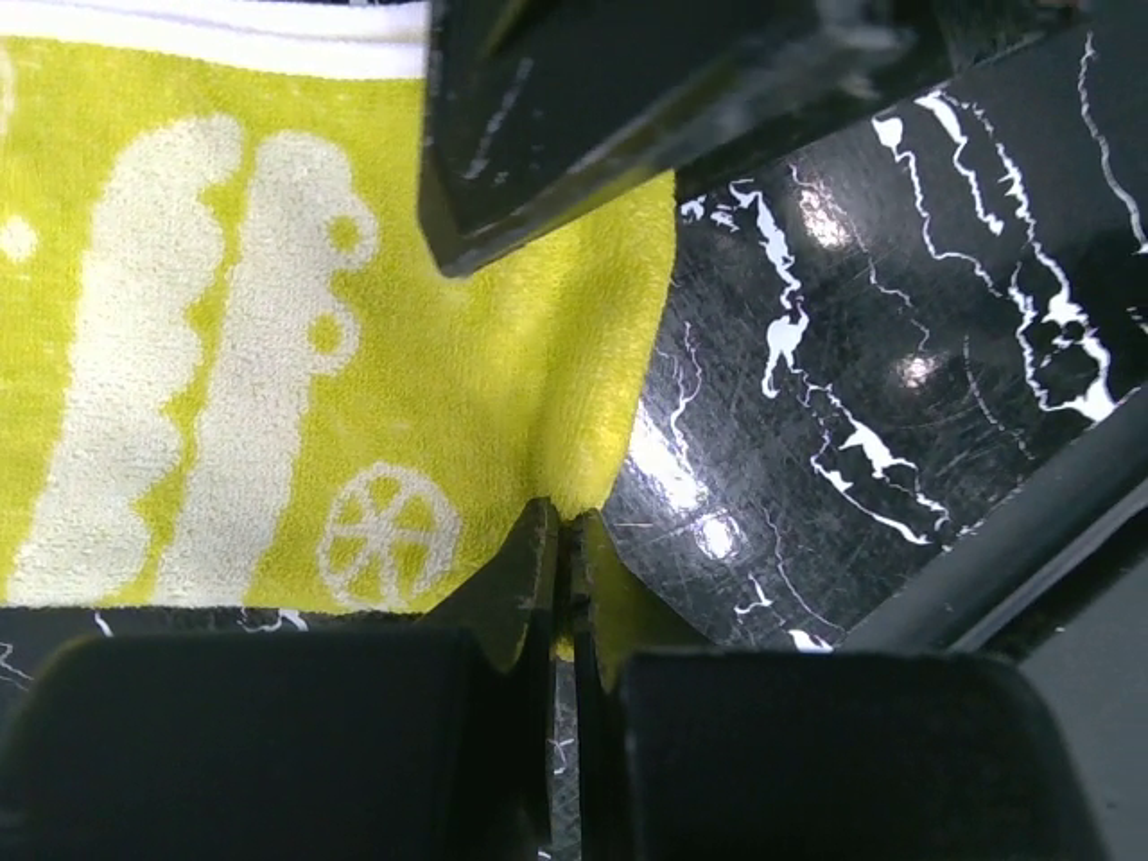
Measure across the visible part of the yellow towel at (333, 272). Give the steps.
Actual size ≈ 11.2 cm
Opposite edges: (326, 610), (338, 81)
Size in the image = sqrt((338 - 326)^2 + (610 - 81)^2) = 529 px
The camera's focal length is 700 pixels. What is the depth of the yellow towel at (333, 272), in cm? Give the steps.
Depth = focal length * actual size / size in the image = 700 * 11.2 / 529 = 14.8 cm
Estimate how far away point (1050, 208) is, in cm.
18.3
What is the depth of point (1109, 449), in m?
0.198
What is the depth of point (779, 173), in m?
0.170
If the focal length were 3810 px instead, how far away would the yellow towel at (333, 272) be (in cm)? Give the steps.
Depth = focal length * actual size / size in the image = 3810 * 11.2 / 529 = 80.7 cm
